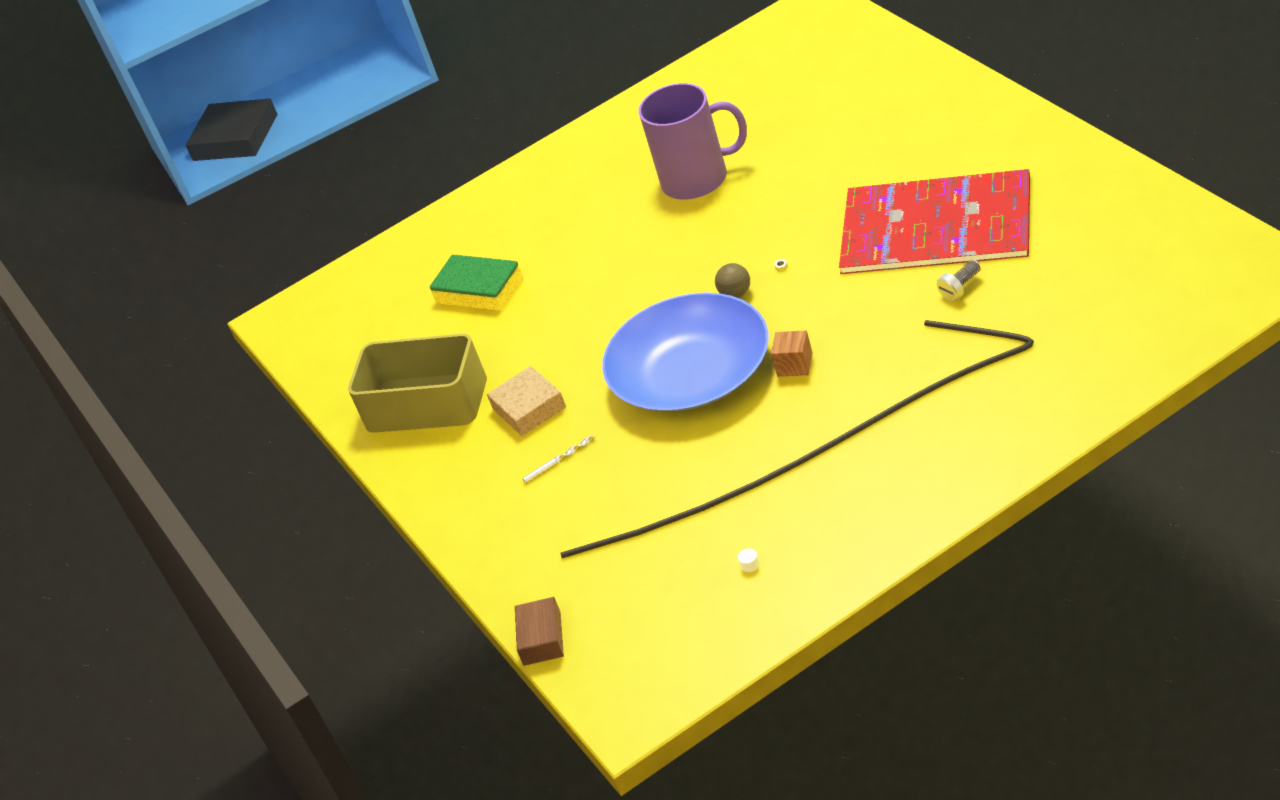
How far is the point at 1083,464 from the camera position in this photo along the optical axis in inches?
78.16

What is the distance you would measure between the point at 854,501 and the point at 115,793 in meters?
1.364

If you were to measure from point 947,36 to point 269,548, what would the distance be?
153.1 cm

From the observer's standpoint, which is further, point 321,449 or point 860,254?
point 321,449

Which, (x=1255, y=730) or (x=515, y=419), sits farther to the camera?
(x=1255, y=730)

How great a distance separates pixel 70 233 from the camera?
3.951 metres

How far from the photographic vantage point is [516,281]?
93.58 inches

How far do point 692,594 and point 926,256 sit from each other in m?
0.502

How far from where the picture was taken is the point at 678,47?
389.6cm

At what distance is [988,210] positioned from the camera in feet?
7.411

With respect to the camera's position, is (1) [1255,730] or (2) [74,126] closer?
(1) [1255,730]

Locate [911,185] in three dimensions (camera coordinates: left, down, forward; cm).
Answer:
(-30.7, -24.3, 232.4)

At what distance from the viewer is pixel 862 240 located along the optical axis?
7.464 feet

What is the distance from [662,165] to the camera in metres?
2.403

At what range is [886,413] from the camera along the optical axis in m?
2.076

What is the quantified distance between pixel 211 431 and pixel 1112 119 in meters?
1.586

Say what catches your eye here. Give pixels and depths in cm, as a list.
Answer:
- box (526, 400): 219.7 cm
- bin (418, 383): 229.7 cm

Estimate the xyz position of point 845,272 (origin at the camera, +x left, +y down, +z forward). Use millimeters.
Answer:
(-226, -140, 2257)
